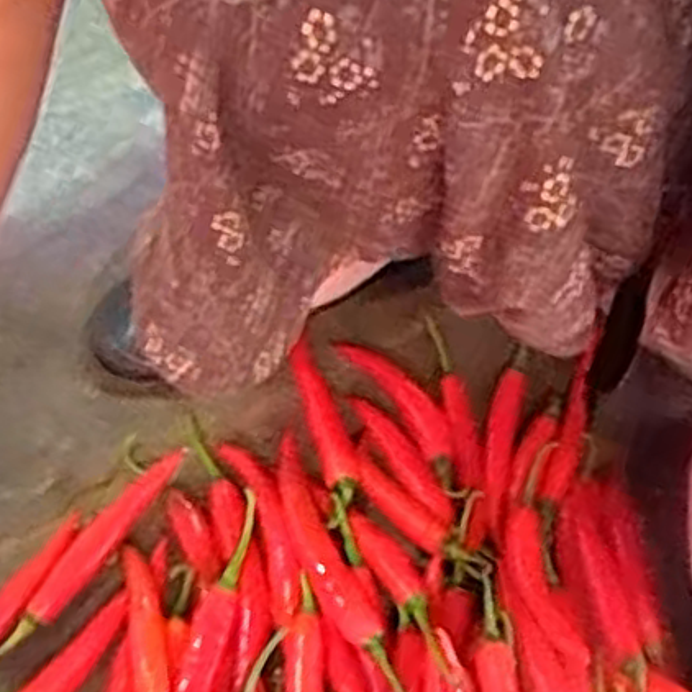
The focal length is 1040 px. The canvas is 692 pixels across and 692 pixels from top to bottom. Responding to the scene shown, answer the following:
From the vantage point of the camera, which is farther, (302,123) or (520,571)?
(520,571)

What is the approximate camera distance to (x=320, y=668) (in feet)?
1.68

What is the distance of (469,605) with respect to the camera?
544mm

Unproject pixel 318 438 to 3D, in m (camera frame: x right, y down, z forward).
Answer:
(-0.016, 0.054, 0.600)

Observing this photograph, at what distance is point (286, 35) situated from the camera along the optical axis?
0.749 feet

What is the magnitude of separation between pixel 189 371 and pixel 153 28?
0.411ft

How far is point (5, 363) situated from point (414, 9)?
47.6cm

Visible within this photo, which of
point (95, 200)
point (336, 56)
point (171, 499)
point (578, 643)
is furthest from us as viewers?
point (95, 200)

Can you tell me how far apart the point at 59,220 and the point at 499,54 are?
1.685 ft

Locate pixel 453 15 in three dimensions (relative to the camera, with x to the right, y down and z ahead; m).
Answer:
(0.022, -0.067, 0.222)

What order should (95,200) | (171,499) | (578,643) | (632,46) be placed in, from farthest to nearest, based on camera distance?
1. (95,200)
2. (171,499)
3. (578,643)
4. (632,46)

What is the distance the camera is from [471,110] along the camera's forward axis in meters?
0.24

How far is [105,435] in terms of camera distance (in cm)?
62.1

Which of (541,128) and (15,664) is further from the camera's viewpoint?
(15,664)

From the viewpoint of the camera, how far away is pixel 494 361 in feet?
2.11

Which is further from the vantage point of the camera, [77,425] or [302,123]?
[77,425]

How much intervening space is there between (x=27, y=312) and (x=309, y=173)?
41.7 centimetres

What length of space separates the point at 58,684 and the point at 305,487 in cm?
16.7

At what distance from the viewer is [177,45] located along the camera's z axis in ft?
0.80

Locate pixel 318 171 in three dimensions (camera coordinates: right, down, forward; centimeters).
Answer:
(-0.7, -4.5, 27.8)

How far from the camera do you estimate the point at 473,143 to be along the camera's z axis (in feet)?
0.83

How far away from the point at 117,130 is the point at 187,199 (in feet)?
1.63

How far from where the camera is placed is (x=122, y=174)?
71.8 cm
